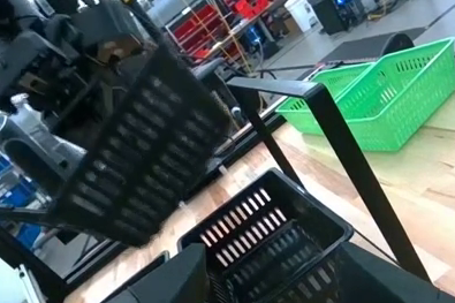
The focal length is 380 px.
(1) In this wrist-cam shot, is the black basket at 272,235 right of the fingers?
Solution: Yes.
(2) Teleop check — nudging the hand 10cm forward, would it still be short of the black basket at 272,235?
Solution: Yes.
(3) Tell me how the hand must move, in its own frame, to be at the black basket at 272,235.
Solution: 2.8cm to the right, then 11.3cm down, then 24.1cm forward.
